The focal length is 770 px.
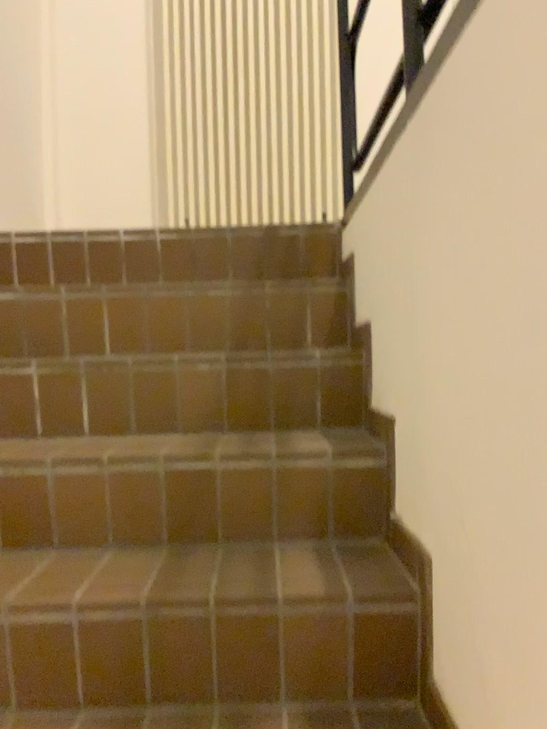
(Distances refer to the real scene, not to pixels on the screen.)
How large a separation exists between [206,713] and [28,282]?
146cm

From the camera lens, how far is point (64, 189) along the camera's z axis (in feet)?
11.2

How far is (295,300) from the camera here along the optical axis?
6.60 ft

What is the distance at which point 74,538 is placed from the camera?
144 centimetres

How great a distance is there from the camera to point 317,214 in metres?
3.36

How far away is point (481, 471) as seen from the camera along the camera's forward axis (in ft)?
2.82

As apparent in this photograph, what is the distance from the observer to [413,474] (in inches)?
48.1

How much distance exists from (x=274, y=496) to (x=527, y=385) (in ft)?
2.60

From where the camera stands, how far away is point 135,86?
349 centimetres

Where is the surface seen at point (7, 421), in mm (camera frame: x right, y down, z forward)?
(-585, 125, 1671)

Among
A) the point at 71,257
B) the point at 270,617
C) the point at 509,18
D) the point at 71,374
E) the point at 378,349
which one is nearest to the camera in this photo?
the point at 509,18

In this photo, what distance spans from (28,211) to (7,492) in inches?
74.1

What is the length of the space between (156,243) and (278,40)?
1.47m

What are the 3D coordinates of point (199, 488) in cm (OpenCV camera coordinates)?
(-14, 23, 143)

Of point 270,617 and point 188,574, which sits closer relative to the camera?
point 270,617

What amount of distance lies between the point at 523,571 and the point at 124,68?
3.30 metres

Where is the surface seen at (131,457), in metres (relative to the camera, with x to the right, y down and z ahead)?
(-0.27, 0.18, 1.45)

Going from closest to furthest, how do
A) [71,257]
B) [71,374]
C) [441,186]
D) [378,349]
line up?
1. [441,186]
2. [378,349]
3. [71,374]
4. [71,257]

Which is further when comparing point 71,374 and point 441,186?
point 71,374

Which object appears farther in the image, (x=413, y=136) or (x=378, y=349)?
(x=378, y=349)

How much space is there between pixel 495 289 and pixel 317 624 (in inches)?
24.1

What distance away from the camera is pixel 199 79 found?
3.36m

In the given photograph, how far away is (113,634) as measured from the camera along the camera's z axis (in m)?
1.16
